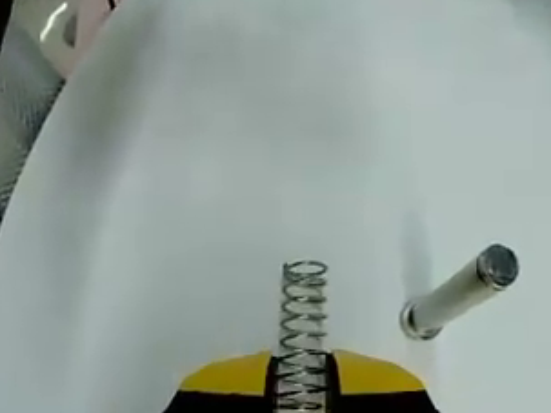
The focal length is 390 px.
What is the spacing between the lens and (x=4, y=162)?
164 mm

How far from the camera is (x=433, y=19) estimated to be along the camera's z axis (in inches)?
9.38

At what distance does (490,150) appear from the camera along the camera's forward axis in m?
0.177

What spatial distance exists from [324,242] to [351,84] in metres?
0.095

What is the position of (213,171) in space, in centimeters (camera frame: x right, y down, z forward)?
(-2.7, -1.5, 16.4)

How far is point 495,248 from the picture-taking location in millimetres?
86

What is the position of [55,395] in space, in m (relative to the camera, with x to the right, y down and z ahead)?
(-0.081, 0.071, 0.113)

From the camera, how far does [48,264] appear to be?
0.456ft

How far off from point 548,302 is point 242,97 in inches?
6.93

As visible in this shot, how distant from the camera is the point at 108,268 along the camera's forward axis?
0.140m

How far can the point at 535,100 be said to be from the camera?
7.88 inches

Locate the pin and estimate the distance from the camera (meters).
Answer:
(460, 293), 0.098 meters

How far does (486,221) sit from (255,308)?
0.354ft

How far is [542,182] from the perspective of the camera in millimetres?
167

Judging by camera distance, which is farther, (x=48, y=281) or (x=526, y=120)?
(x=526, y=120)

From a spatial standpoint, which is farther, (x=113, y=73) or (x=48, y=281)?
(x=113, y=73)

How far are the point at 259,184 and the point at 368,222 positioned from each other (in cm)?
4.8

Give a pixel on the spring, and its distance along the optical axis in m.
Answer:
(304,312), 0.134 m

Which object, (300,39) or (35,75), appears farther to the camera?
(300,39)
